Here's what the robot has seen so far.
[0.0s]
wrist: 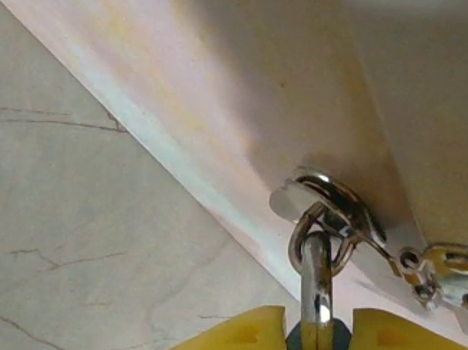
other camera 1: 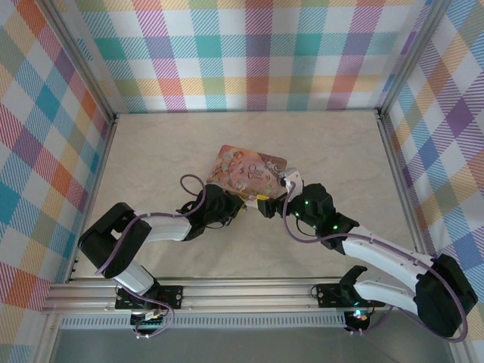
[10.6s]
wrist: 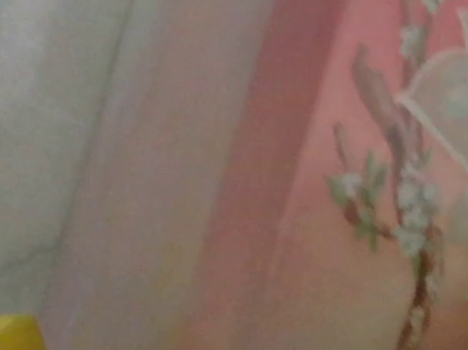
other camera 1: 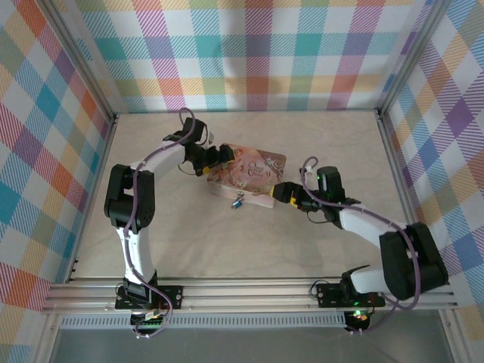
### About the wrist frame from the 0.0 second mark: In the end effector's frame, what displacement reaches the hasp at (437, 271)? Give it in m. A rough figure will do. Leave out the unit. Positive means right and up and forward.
+0.02, +0.02, -0.01

